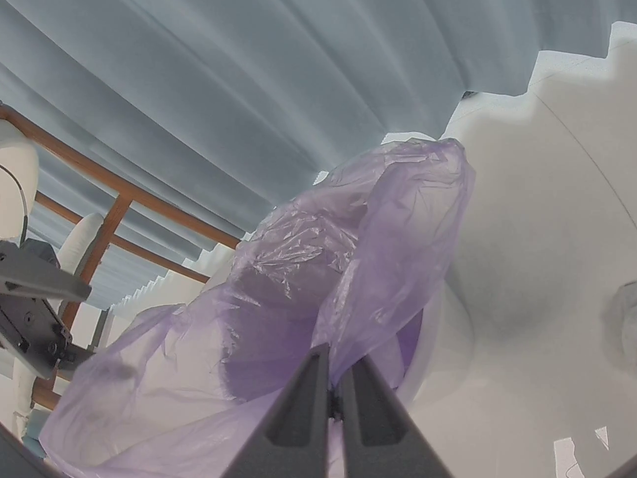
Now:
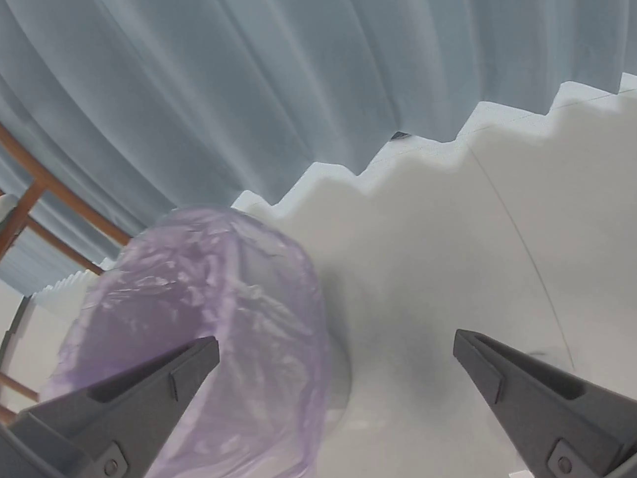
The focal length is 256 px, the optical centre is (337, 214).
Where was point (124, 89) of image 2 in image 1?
[192, 93]
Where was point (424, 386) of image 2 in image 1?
[539, 325]
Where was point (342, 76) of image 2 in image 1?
[414, 44]
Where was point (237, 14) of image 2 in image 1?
out of view
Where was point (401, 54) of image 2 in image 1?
[465, 15]
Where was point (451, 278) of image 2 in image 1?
[548, 224]
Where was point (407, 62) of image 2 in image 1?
[471, 22]
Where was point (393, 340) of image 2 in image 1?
[505, 287]
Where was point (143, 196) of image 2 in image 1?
[223, 193]
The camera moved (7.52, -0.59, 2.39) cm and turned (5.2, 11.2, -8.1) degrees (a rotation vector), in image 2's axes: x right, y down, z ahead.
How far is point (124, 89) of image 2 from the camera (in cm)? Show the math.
Same point in image 1: (192, 93)
Lens distortion: too large to triangulate
Depth ≈ 37.1 cm
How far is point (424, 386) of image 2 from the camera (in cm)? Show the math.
Same point in image 1: (539, 325)
Lens distortion: too large to triangulate
Depth ≈ 25.2 cm
